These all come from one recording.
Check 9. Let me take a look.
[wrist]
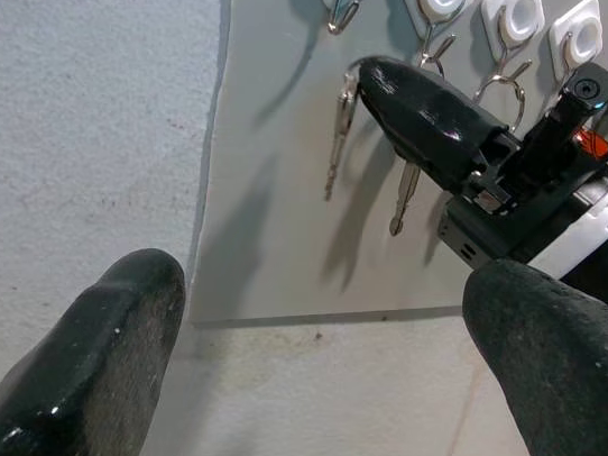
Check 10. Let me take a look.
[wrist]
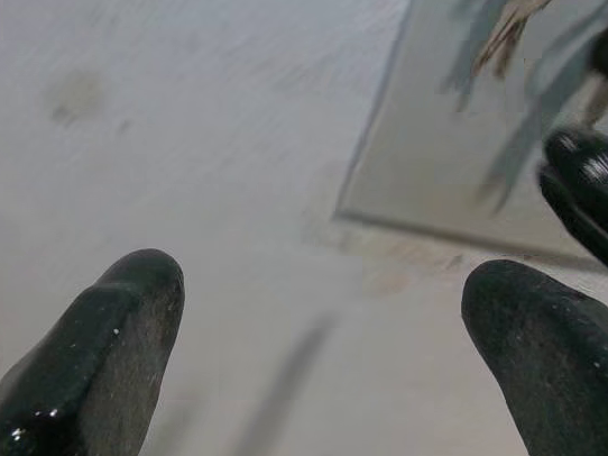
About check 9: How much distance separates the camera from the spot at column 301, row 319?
29.1 centimetres

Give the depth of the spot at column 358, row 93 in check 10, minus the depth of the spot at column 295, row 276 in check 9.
-3.8 centimetres

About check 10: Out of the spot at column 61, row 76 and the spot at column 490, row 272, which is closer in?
The spot at column 490, row 272

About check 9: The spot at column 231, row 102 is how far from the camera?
22.3 centimetres

